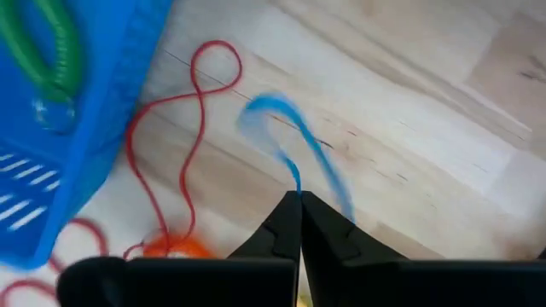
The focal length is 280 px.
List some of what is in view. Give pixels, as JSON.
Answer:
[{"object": "thin blue rubber band", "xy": [281, 128]}, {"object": "green band", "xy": [51, 43]}, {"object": "orange band", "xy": [174, 247]}, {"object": "red band", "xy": [171, 128]}, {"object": "blue basket", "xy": [77, 136]}]

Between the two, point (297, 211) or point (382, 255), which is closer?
point (382, 255)

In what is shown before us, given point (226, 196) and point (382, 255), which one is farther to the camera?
point (226, 196)

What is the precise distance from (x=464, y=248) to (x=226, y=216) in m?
0.145

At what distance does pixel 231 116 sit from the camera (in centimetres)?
14.8

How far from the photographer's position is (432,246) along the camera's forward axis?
0.166m

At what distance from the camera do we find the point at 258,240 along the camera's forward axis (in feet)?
0.217

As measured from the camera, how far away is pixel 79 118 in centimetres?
14.1

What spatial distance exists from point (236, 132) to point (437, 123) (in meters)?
0.110

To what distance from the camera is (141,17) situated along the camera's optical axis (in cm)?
9.5

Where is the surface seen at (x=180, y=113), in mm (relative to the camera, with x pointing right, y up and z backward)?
(-49, 22, -146)

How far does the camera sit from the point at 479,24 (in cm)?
14.0

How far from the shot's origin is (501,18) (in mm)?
140

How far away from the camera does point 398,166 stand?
155 millimetres

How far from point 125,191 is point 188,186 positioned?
0.036 m

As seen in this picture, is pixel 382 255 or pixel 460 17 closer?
pixel 382 255

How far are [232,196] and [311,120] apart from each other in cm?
6.1

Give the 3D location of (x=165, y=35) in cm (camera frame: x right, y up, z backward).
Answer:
(-5.4, 6.0, -13.8)
